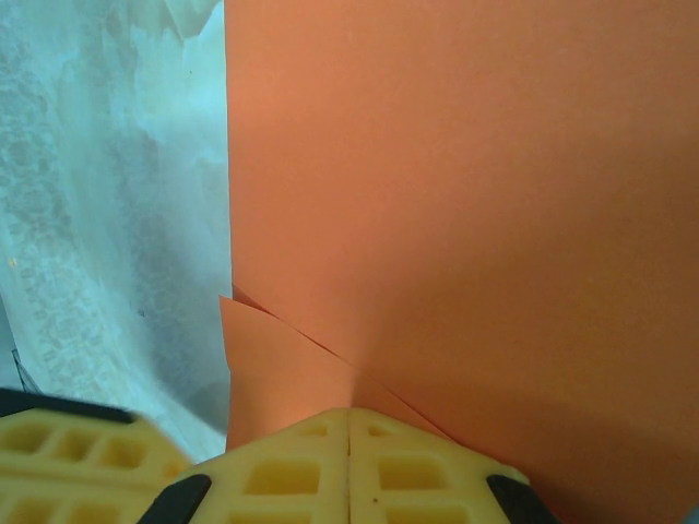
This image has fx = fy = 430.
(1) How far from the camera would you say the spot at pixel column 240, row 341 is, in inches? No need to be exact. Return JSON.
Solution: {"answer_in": 5}
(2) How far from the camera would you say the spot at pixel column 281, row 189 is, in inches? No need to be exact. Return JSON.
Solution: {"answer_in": 4}
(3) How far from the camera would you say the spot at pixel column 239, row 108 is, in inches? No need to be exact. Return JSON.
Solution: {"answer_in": 4}
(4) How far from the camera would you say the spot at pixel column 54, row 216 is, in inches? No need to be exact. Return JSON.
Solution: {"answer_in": 9}
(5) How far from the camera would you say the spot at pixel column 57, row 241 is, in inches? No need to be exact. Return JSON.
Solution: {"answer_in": 9}
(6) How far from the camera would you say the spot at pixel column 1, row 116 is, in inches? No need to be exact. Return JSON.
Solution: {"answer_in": 10}
